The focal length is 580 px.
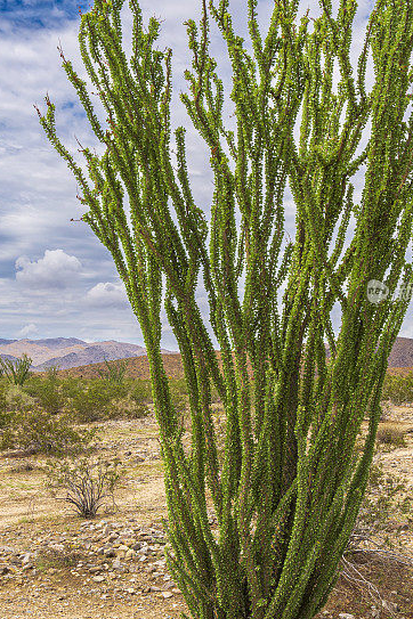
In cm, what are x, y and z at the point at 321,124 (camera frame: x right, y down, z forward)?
(65, -105, 326)

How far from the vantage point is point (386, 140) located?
3.01m

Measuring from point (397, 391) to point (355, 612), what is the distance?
1388 cm

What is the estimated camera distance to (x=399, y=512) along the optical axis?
7437 millimetres

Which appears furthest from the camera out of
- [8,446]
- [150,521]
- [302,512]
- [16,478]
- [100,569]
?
[8,446]

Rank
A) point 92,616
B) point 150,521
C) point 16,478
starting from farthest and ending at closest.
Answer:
point 16,478
point 150,521
point 92,616

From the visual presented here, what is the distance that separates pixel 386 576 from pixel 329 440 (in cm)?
338

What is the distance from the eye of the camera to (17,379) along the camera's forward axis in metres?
23.2

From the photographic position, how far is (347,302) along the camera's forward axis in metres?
3.15

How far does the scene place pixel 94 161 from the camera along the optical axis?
3.76 m

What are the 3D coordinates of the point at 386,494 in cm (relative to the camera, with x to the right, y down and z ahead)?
(248, 255, 800)

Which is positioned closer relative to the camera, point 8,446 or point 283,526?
point 283,526

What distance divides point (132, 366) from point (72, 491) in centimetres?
4528

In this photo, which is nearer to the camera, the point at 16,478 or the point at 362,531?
the point at 362,531

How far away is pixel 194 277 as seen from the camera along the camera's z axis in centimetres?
334

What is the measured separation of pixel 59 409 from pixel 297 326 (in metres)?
16.1

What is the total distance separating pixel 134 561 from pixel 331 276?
431 cm

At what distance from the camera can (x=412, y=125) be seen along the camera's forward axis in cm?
321

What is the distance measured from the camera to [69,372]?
45.2 m

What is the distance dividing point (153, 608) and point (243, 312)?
330cm

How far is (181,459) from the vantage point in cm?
336

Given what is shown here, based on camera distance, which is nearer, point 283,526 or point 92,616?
point 283,526

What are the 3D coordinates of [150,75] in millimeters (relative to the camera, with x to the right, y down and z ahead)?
(-334, -1394, 3458)
